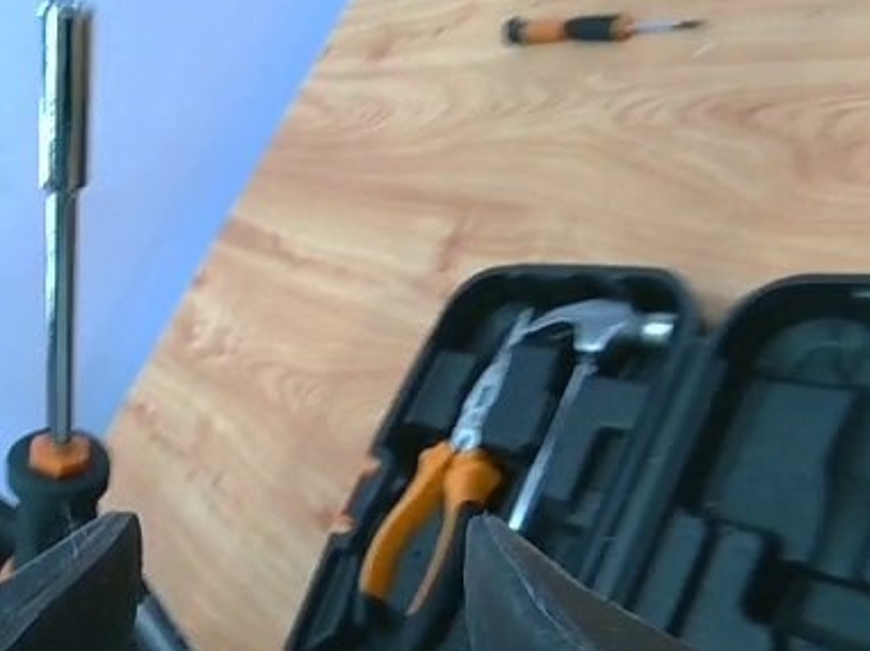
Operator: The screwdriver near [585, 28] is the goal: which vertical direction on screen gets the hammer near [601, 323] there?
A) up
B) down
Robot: A
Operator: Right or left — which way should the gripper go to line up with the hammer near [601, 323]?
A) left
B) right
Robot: B
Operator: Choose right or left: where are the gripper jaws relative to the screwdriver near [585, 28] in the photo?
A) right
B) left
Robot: B
